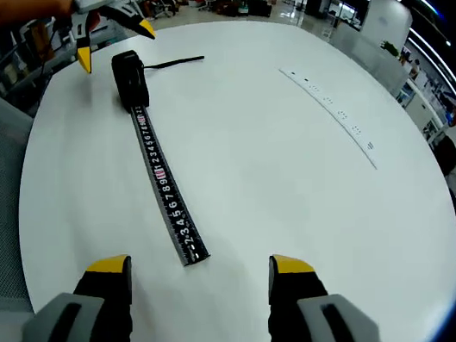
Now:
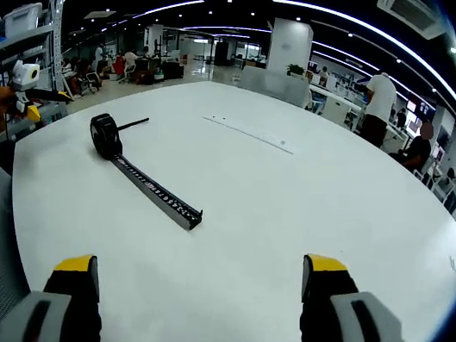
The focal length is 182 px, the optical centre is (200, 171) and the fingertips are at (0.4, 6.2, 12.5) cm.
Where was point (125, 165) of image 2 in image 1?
[142, 124]
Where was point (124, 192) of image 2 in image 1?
[132, 156]
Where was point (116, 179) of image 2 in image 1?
[128, 138]
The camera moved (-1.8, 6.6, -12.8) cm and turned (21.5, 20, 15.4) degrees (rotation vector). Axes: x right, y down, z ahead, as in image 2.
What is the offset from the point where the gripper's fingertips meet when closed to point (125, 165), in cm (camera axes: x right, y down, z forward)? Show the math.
Match in image 1: (142, 124)
Lens distortion: small
Corrected for the turn = (142, 124) rotated by (-21.5, -20, -15.4) degrees = (57, 221)
Shift in x = 57 - 125 = -68 px
Pixels from centre = 57 - 200 = -143 px
Depth = (focal length * move right - pixels from centre * move ahead) / shift = (182 * (-1.8) - (-143) * (-12.8)) / (-68) = (-327.6 - 1830.4) / (-68) = -2158 / (-68) = 31.7 cm
Right of the camera: about -14.0 cm
Down from the camera: about -1.1 cm
Offset = (right, down, depth) - fingertips = (-14.0, -1.1, 31.7) - (0.4, 6.2, 12.5) = (-14.4, -7.3, 19.2) cm
Is that point where the fingertips would close? no
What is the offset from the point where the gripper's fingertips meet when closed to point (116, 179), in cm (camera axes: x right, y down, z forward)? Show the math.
Match in image 1: (128, 138)
Lens distortion: small
Corrected for the turn = (128, 138) rotated by (-21.5, -20, -15.4) degrees = (37, 244)
Shift in x = 37 - 116 = -79 px
Pixels from centre = 37 - 200 = -163 px
Depth = (focal length * move right - pixels from centre * move ahead) / shift = (182 * (-1.8) - (-163) * (-12.8)) / (-79) = (-327.6 - 2086.4) / (-79) = -2414 / (-79) = 30.6 cm
Right of the camera: about -15.2 cm
Down from the camera: about 1.4 cm
Offset = (right, down, depth) - fingertips = (-15.2, 1.4, 30.6) - (0.4, 6.2, 12.5) = (-15.6, -4.8, 18.1) cm
Is that point where the fingertips would close? no
